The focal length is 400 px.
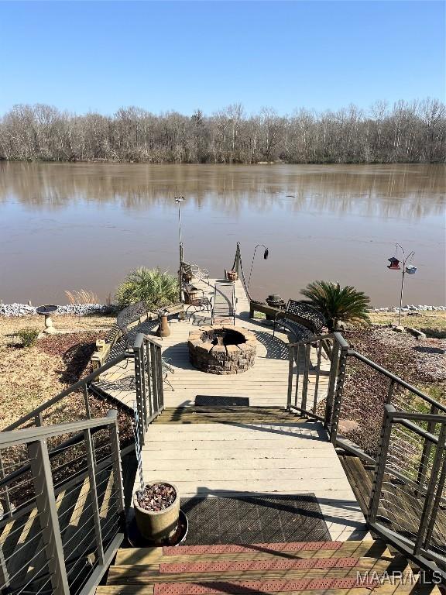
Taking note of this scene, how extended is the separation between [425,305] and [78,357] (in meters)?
12.8

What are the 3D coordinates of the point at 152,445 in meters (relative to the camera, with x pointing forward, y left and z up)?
(4.13, 0.74, -1.55)

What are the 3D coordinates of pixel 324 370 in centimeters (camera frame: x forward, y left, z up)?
(762, -195, -141)

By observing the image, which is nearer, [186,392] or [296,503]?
[296,503]

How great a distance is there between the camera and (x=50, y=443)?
6.09 metres

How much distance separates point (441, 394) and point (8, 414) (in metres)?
7.88

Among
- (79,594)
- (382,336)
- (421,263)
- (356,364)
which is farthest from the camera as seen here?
(421,263)

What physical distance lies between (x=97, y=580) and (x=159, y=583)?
1.27ft

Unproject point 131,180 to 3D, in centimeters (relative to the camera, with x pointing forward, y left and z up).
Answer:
(4594, 1065, 1352)

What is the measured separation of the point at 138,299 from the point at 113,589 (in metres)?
10.1

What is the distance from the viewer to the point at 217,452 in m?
4.05

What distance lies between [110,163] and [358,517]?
2995 inches

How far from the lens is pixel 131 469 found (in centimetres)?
434

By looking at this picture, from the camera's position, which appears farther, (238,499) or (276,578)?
(238,499)

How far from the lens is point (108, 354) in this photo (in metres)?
8.15

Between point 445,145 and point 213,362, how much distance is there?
83163 mm

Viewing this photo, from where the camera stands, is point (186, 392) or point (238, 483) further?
point (186, 392)

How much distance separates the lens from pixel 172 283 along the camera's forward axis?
12.6 m

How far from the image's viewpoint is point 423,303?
15703 mm

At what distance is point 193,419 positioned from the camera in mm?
4777

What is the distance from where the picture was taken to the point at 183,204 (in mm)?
33406

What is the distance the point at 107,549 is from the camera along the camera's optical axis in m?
2.73

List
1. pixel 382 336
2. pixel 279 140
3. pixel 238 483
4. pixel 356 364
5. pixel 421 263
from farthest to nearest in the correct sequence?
1. pixel 279 140
2. pixel 421 263
3. pixel 382 336
4. pixel 356 364
5. pixel 238 483
